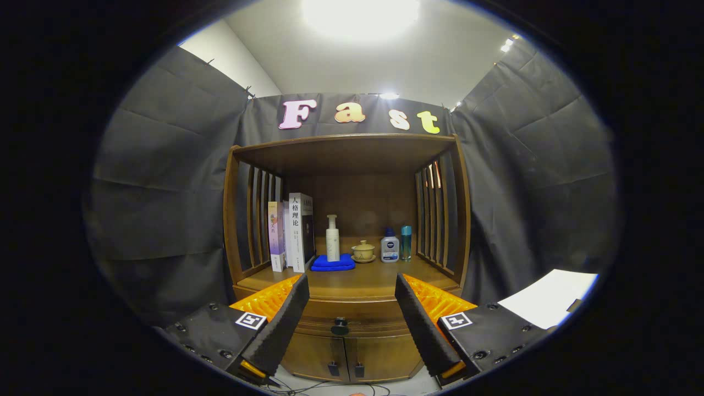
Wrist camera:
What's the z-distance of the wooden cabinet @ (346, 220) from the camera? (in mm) About 670 mm
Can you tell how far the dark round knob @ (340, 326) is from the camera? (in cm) About 27.2 cm
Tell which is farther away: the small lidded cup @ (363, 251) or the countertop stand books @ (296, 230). The small lidded cup
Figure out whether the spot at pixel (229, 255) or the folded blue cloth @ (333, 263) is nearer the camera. The spot at pixel (229, 255)
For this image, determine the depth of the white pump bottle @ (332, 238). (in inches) About 22.1 in
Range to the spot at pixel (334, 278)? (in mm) About 441 mm
